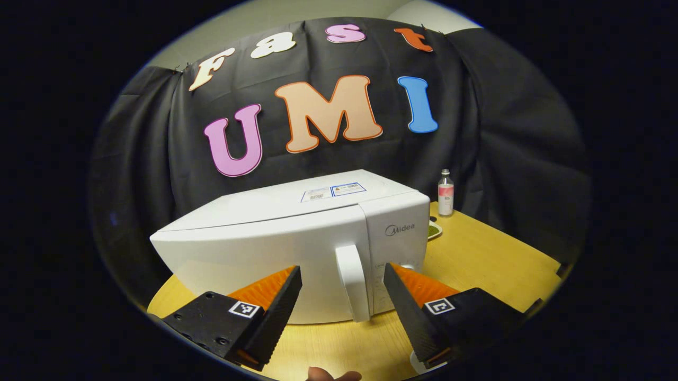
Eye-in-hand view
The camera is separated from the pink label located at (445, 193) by 48.0 cm.
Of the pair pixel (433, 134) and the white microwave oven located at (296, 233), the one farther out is pixel (433, 134).
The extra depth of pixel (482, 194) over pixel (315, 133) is 9.3 cm.
